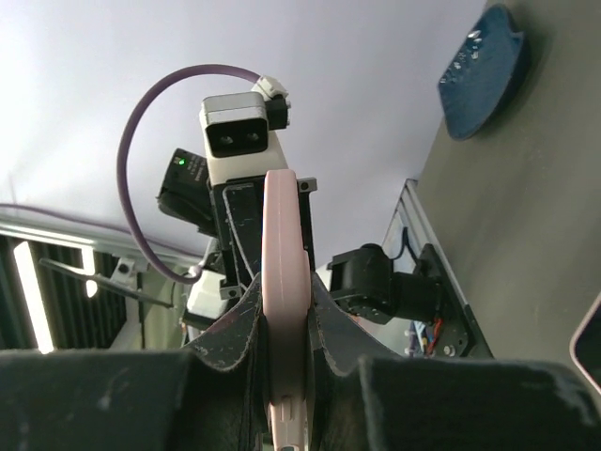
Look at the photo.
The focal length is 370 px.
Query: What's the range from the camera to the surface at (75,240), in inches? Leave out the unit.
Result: 33.3
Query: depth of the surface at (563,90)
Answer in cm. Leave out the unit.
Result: 33.7
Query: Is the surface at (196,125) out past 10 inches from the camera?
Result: Yes
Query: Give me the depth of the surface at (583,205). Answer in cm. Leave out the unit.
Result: 29.1
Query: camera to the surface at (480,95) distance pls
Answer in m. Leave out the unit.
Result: 0.470
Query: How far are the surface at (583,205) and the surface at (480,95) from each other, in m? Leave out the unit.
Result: 0.236
